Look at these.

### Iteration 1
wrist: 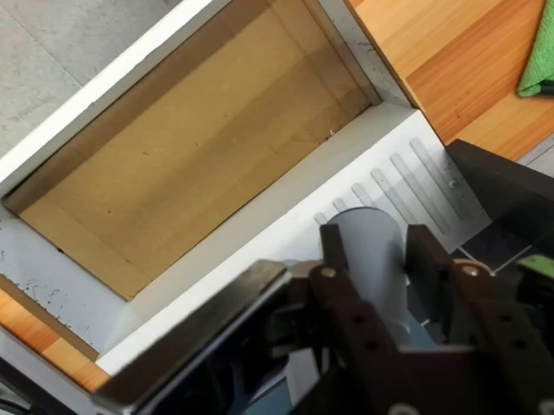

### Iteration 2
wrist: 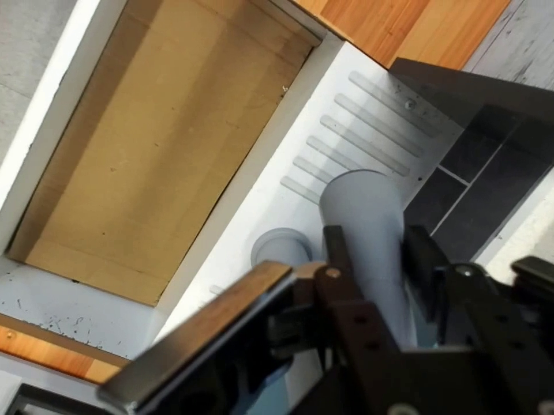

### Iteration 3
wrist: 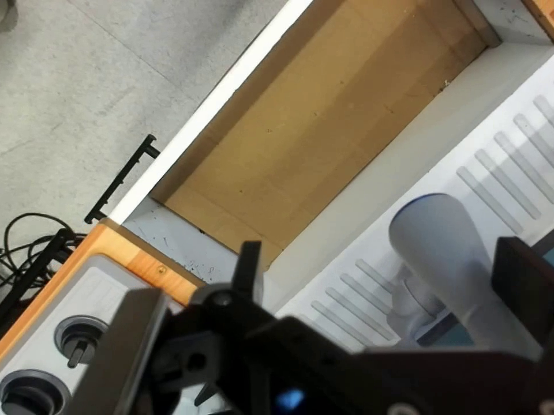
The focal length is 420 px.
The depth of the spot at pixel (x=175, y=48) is 80.5 cm.
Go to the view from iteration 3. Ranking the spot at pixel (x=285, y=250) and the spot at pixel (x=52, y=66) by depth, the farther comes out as the spot at pixel (x=52, y=66).
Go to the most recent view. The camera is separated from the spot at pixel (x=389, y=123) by 39.7 cm.
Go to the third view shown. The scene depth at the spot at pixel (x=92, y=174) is 91.0 cm.
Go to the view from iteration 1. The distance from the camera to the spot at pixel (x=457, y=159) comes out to 30.2 cm.
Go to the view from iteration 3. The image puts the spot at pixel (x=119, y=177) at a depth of 73.6 cm.
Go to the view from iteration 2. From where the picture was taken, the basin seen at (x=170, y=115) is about 38.2 cm away.
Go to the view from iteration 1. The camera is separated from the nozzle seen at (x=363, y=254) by 17.0 cm.
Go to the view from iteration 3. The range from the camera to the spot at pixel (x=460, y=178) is 31.7 cm.
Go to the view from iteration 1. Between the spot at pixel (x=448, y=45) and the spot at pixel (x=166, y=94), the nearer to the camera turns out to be the spot at pixel (x=448, y=45).
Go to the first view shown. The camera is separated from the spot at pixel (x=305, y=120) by 39.4 cm.
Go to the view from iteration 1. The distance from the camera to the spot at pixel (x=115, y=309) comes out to 41.5 cm.
